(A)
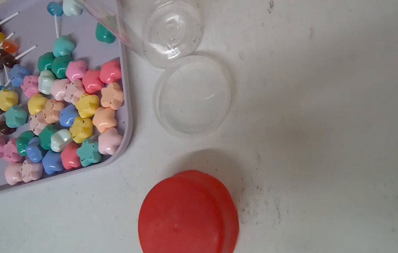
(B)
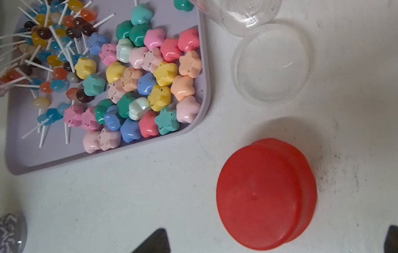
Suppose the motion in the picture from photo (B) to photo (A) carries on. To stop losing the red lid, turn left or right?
left
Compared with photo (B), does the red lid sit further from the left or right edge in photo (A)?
right
